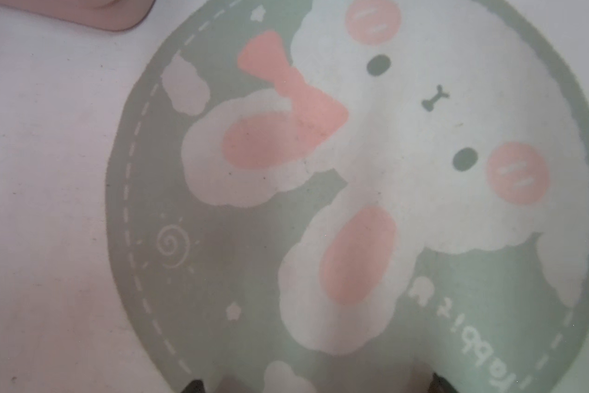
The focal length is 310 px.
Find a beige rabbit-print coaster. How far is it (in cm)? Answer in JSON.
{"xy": [362, 203], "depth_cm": 10.7}
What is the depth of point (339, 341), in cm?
10.0
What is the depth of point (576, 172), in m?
0.104
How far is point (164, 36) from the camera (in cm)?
12.5
